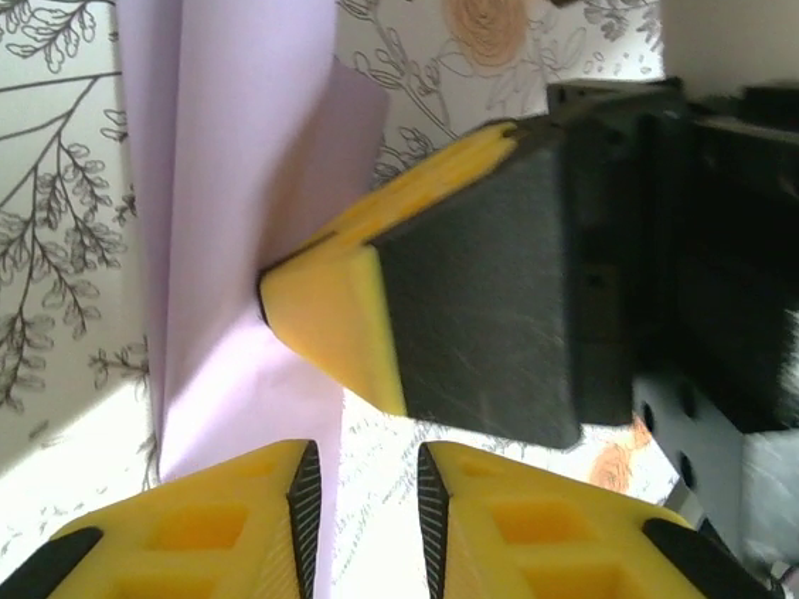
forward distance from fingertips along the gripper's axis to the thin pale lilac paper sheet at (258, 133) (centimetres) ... 4.5
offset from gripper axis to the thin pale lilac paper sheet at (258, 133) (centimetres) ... 2.3 left, then 4.6 up
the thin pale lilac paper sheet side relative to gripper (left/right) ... left
